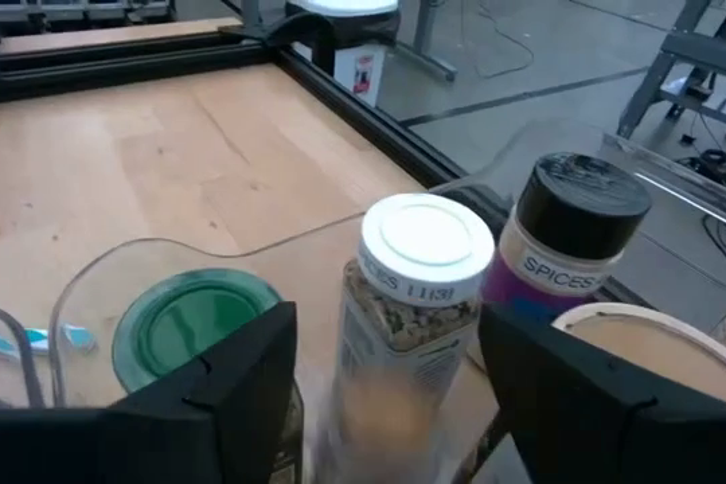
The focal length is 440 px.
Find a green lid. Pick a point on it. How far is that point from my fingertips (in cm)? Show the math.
Where the fingertips would meet: pixel (387, 318), depth ≈ 10.9 cm
Green lid: pixel (182, 327), depth ≈ 11.4 cm
Ahead = object depth - fingertip depth = 11.4 - 10.9 = 0.5 cm
Right of the fingertips ≈ -5.3 cm
Down from the fingertips ≈ 0.3 cm
Straight-line distance = sqrt(ahead^2 + right^2 + down^2) = sqrt(0.5^2 + (-5.3)^2 + 0.3^2) = 5.3 cm
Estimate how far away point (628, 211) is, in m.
0.157
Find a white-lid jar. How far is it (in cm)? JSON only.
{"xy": [413, 312], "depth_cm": 13.8}
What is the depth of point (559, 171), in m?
0.173
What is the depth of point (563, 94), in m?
2.711
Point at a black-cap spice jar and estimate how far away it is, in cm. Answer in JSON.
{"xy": [569, 231], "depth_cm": 16.4}
